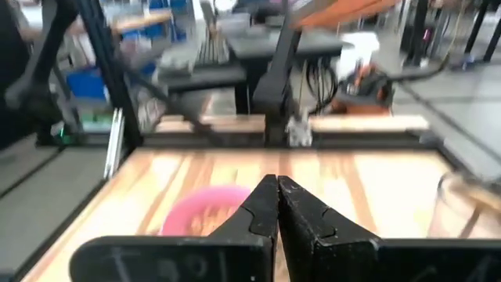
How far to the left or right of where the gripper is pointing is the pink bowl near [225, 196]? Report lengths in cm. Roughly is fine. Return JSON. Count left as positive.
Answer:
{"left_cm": 6}
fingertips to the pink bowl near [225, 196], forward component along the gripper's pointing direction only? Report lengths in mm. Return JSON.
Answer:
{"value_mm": 253}
